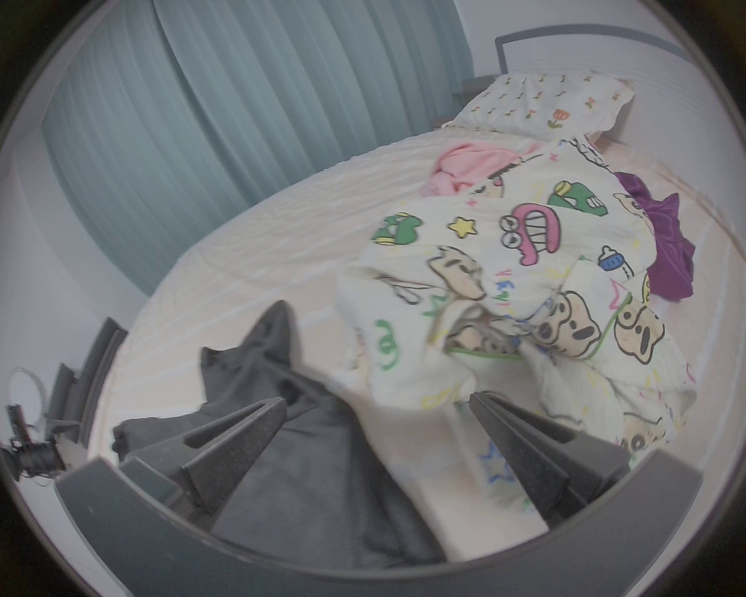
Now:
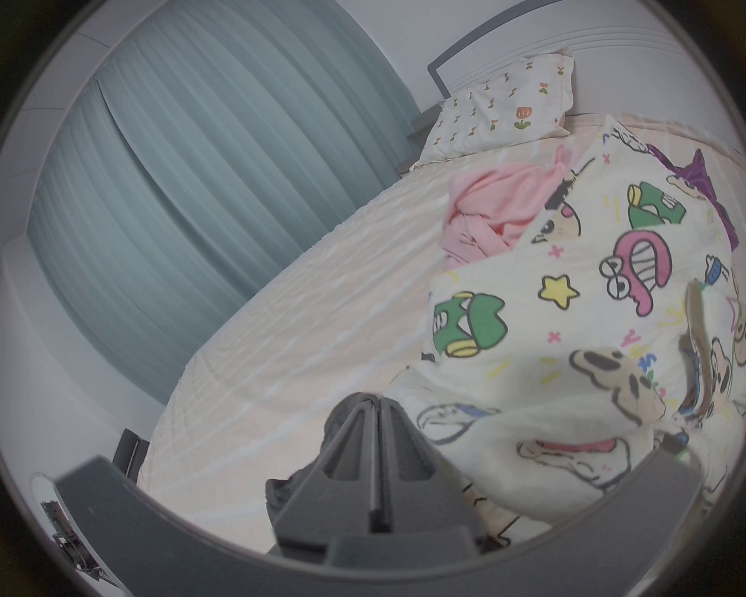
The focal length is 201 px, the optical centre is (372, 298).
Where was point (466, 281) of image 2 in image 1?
[407, 206]
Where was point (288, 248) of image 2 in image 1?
[301, 166]
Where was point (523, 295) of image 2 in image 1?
[437, 222]
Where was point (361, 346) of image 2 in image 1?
[337, 248]
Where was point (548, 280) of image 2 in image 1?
[459, 219]
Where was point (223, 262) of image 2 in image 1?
[235, 166]
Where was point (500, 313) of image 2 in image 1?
[416, 228]
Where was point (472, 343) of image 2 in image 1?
[392, 240]
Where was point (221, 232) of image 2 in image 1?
[240, 137]
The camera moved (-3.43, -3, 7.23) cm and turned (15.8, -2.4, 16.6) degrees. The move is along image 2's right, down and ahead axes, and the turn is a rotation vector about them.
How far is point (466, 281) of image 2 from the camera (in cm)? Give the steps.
In image 1: (407, 206)
Lens distortion: small
With the camera's turn undone = (407, 206) rotated by (-15.8, 2.4, -16.6) degrees = (394, 259)
Parallax in x = 394 − 466 = -72 px
Pixels from centre = 394 − 372 = 22 px
Depth = (focal length × move right − pixels from centre × move ahead) / parallax = (201 × (-3.43) − 22 × 7.23) / (-72) = (-689.43 − 159.06) / (-72) = -848.49 / (-72) = 11.8 cm
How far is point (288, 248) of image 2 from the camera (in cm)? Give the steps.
In image 1: (301, 166)
Lens distortion: too large to triangulate
Depth ≈ 114.8 cm
